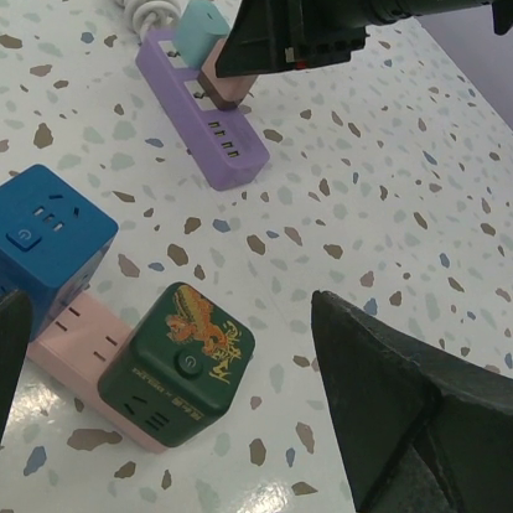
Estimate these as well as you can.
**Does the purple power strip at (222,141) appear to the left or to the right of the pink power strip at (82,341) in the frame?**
Right.

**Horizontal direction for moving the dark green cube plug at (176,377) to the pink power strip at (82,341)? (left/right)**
Left.

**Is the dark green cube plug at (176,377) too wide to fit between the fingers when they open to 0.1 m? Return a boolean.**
False

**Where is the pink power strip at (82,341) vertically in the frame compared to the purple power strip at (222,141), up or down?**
Down.

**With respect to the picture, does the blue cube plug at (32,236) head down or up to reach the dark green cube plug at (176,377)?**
Down.

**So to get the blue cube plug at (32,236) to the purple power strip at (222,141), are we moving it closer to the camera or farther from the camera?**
Farther.

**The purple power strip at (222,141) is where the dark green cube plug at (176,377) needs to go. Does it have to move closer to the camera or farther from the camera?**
Farther.

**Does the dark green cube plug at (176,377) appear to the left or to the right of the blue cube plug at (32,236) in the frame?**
Right.

